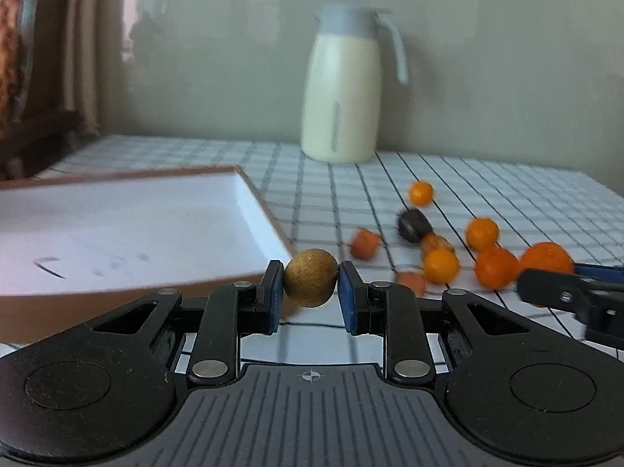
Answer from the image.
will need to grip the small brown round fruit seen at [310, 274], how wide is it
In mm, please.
21 mm.
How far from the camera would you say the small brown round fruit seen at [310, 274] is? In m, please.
0.129 m.
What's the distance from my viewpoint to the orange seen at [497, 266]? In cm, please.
26.7 cm.
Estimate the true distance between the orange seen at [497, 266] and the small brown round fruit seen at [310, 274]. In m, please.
0.218 m.
